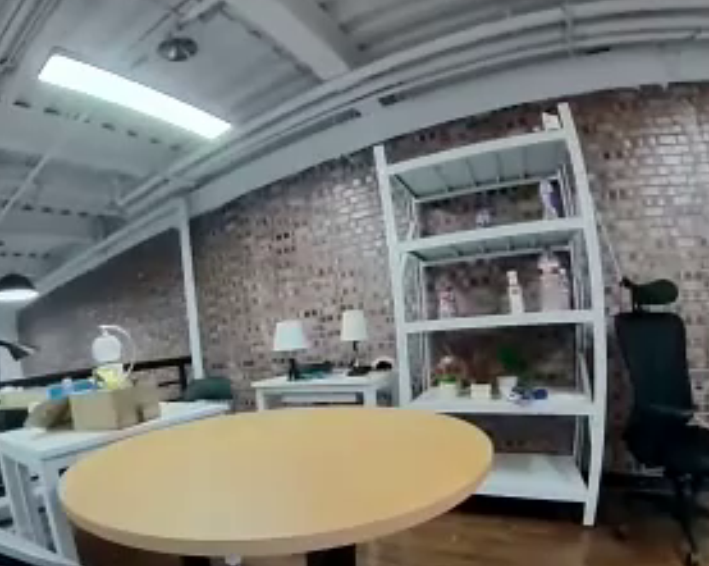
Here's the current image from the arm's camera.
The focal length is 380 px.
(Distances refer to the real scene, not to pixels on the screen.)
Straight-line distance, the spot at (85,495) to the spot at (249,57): two hundred ninety-three centimetres.
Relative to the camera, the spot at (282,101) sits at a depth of three hundred twenty-four centimetres.
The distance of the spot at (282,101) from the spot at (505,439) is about three hundred five centimetres.
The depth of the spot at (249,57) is two hundred sixty-four centimetres.
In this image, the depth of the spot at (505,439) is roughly two hundred forty centimetres.
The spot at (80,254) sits four hundred forty-six centimetres from the camera.
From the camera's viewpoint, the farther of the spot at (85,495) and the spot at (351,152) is the spot at (351,152).
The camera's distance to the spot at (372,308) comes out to two hundred eighty-eight centimetres.
